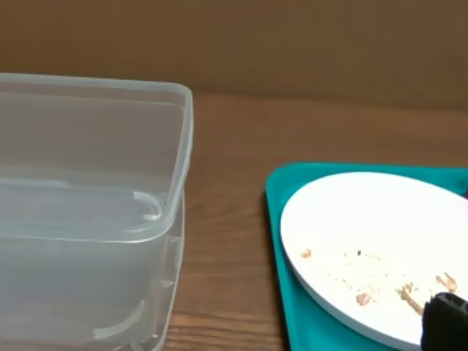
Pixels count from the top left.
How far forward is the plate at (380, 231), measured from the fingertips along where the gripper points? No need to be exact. 9 inches forward.
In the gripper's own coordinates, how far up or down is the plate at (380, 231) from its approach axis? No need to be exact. 6 inches down.
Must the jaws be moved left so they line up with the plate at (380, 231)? Nope
